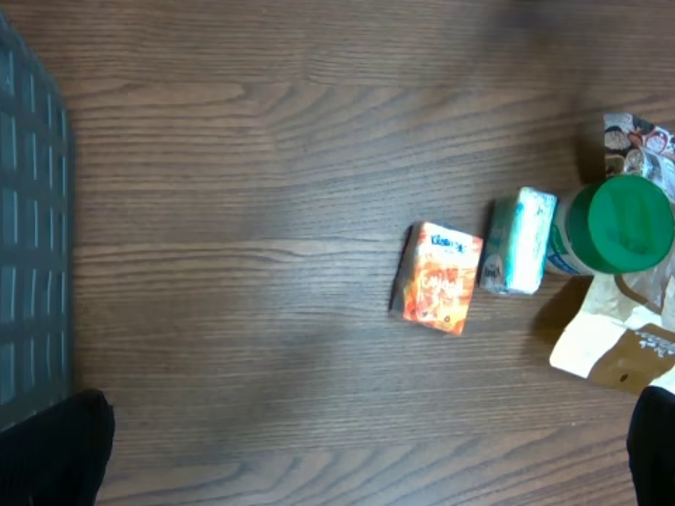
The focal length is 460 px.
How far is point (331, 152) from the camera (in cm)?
35.9
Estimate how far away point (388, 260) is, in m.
0.360
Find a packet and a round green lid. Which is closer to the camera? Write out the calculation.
Packet: pixel (442, 255), depth: about 33.7 cm
Round green lid: pixel (620, 212), depth: about 30.0 cm
Compare the depths: 30.0 < 33.7
Answer: round green lid
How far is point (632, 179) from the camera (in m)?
0.303
